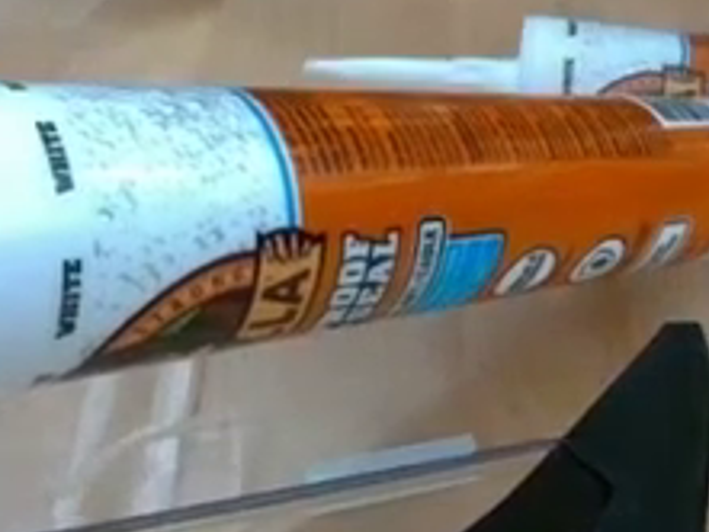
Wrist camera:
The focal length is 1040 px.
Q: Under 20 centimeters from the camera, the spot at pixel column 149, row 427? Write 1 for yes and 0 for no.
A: 0
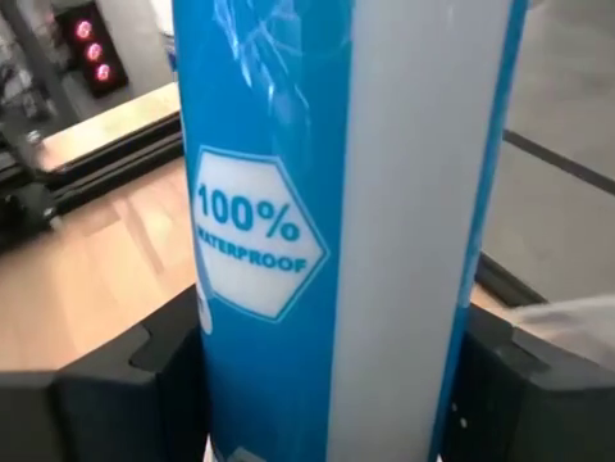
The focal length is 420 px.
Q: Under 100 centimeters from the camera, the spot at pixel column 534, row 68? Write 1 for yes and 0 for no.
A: 0
